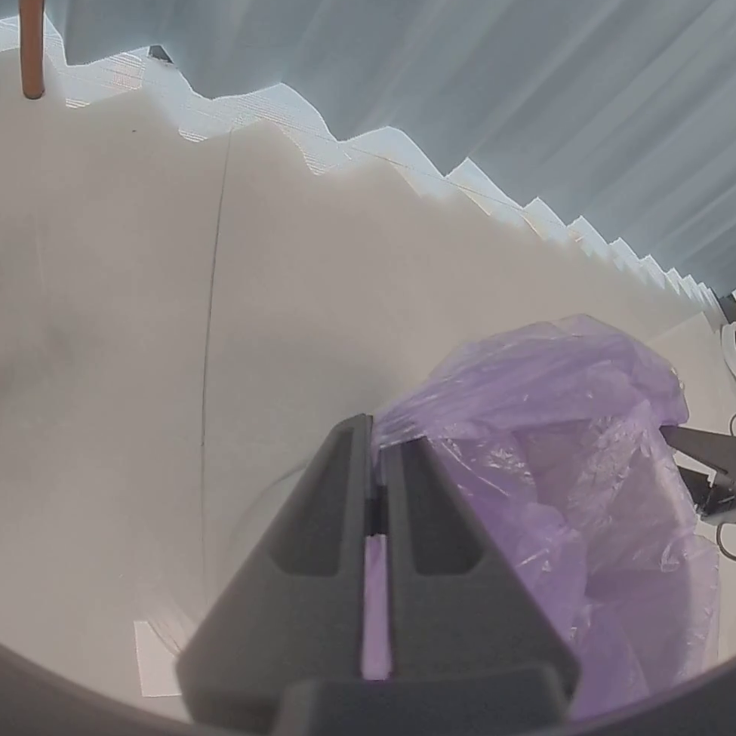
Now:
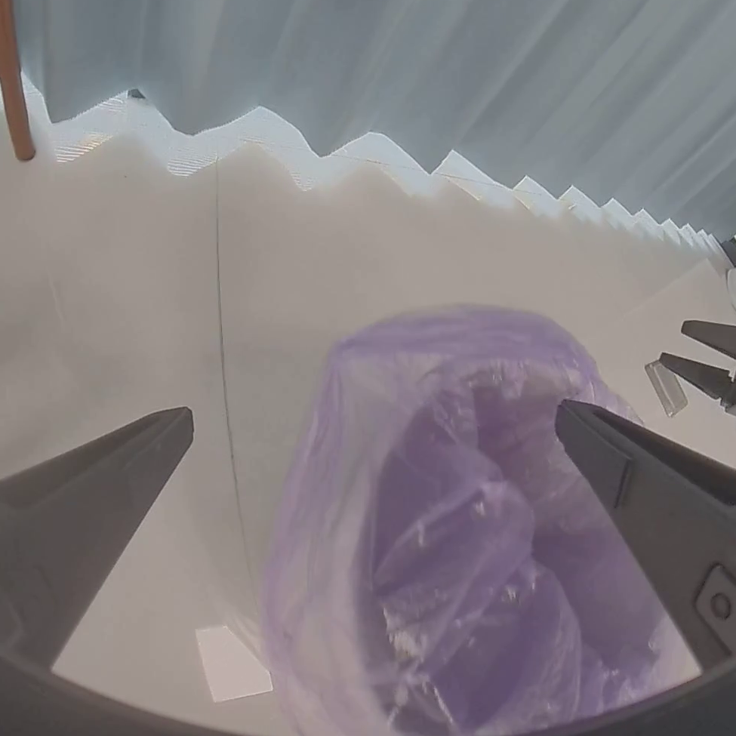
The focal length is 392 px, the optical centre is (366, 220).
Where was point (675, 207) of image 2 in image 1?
[681, 257]
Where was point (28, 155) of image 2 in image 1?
[36, 94]
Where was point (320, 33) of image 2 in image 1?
[357, 16]
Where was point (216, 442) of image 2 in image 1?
[187, 427]
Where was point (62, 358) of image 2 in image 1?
[33, 307]
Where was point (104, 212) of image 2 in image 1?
[105, 163]
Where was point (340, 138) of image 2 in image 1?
[359, 126]
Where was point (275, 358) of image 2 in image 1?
[263, 343]
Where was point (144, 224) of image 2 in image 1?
[145, 182]
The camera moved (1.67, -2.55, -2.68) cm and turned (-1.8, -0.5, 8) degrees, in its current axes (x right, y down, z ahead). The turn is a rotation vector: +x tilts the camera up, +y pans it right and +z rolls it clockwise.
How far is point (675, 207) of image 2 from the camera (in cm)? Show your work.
Match in image 1: (681, 257)
Lens distortion: too large to triangulate
Estimated depth ≈ 106.3 cm
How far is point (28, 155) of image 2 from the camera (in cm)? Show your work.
Match in image 1: (36, 94)
Lens distortion: too large to triangulate
Estimated depth ≈ 39.1 cm
